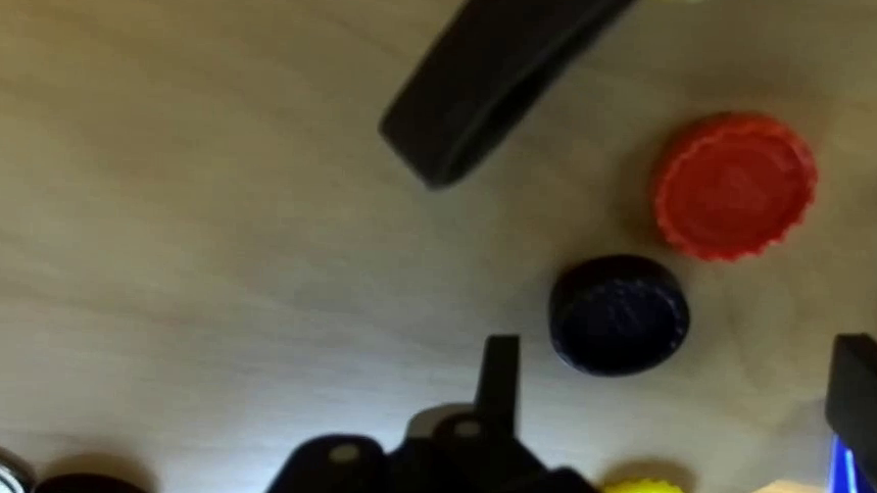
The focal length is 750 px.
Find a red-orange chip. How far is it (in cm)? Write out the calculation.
Pixel: (735, 187)
Edge pixels: (649, 186), (815, 186)
Size in pixels = 815 - 649 = 166 px
Actual size ≈ 3.3 cm
Depth = focal length × actual size / size in pixels = 750 × 3.3 / 166 = 14.9 cm
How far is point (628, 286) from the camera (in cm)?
15.8
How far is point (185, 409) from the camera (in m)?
0.181
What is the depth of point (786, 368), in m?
0.188
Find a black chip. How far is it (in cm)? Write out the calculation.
Pixel: (619, 315)
Edge pixels: (549, 315), (689, 315)
Size in pixels = 689 - 549 = 140 px
Actual size ≈ 3.0 cm
Depth = focal length × actual size / size in pixels = 750 × 3.0 / 140 = 16.1 cm
